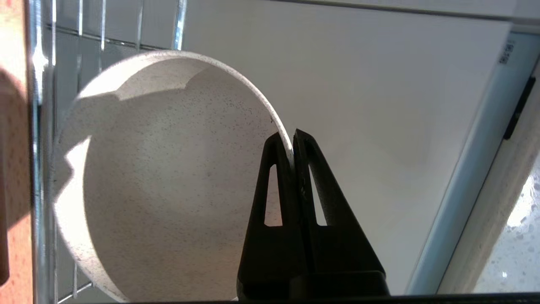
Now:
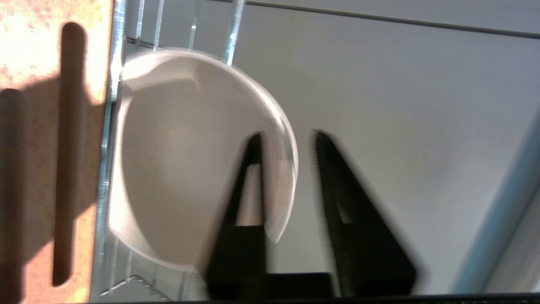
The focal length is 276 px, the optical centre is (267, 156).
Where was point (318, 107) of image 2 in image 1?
[269, 93]
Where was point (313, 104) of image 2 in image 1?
[264, 92]
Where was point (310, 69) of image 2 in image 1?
[259, 56]
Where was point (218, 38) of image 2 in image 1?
[166, 28]
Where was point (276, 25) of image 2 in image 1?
[223, 12]
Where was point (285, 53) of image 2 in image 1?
[234, 40]
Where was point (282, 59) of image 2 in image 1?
[231, 47]
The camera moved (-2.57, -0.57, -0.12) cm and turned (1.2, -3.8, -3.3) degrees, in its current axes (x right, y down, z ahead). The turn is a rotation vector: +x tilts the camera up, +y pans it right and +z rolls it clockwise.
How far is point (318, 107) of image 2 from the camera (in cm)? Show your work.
Same point in image 1: (269, 93)
Lens distortion: small
Without the rotation = (269, 93) rotated by (-1.2, 3.8, 3.3) degrees = (291, 100)
Shift in x = 291 − 318 = -27 px
Pixels from centre = 291 − 267 = 24 px
Depth = (focal length × move right − pixels from centre × move ahead) ÷ shift = (276 × (-2.57) − 24 × (-0.12)) ÷ (-27) = (-709.32 − (-2.88)) ÷ (-27) = -706.44 ÷ (-27) = 26.2 cm
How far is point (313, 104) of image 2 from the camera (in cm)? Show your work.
Same point in image 1: (264, 92)
Lens distortion: small
Without the rotation = (264, 92) rotated by (-1.2, 3.8, 3.3) degrees = (286, 98)
Shift in x = 286 − 313 = -27 px
Pixels from centre = 286 − 267 = 19 px
Depth = (focal length × move right − pixels from centre × move ahead) ÷ shift = (276 × (-2.57) − 19 × (-0.12)) ÷ (-27) = (-709.32 − (-2.28)) ÷ (-27) = -707.04 ÷ (-27) = 26.2 cm
